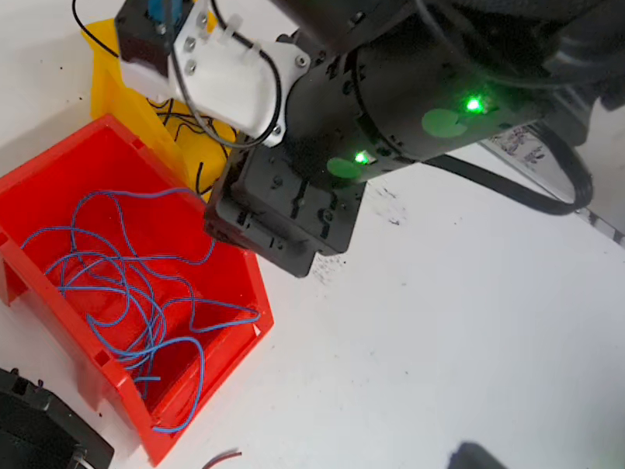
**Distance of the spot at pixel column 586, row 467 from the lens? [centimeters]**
approx. 47.0 cm

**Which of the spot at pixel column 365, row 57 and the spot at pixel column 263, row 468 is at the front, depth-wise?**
the spot at pixel column 365, row 57

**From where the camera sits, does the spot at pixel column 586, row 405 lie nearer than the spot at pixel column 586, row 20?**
no

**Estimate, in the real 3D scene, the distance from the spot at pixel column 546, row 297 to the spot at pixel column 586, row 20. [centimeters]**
approx. 43.7 cm

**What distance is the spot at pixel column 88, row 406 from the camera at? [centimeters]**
approx. 32.9 cm

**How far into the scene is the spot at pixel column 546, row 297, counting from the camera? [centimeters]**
approx. 54.8 cm

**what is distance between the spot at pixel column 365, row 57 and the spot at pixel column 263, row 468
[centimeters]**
approx. 26.6 cm

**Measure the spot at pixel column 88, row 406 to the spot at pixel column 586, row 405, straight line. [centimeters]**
approx. 40.0 cm

